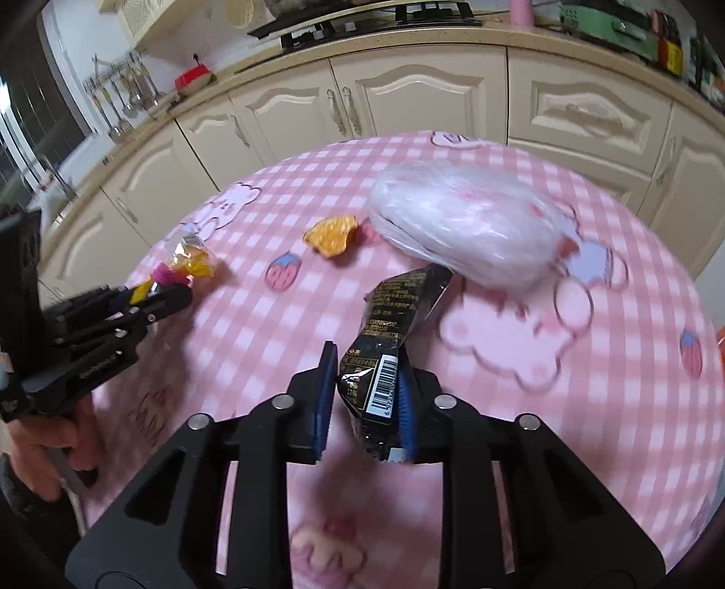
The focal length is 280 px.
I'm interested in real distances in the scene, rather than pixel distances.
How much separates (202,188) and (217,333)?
122.3 cm

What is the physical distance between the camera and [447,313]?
5.31 inches

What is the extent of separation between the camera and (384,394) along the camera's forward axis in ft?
0.297

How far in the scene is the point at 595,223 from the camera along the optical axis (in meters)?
0.140

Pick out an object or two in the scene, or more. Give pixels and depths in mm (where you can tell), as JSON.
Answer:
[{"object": "black snack packet", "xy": [385, 344], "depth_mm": 103}, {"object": "orange package", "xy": [720, 340]}]

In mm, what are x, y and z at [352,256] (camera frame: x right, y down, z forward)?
(-7, -14, 172)

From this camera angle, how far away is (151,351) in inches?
6.62

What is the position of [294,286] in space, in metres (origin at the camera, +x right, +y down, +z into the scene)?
(-0.044, 0.004, 0.170)

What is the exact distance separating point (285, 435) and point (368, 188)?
18.5 cm

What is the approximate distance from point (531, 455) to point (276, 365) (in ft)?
0.415

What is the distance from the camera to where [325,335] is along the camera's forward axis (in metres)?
0.144

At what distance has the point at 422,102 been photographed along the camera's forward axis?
1.758ft

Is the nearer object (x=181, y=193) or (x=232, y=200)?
(x=232, y=200)

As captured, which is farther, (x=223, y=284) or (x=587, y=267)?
(x=223, y=284)

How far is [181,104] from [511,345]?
1251 millimetres

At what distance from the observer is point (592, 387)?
9.1cm

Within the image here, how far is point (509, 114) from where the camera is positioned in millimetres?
468

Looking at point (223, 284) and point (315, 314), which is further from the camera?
point (223, 284)
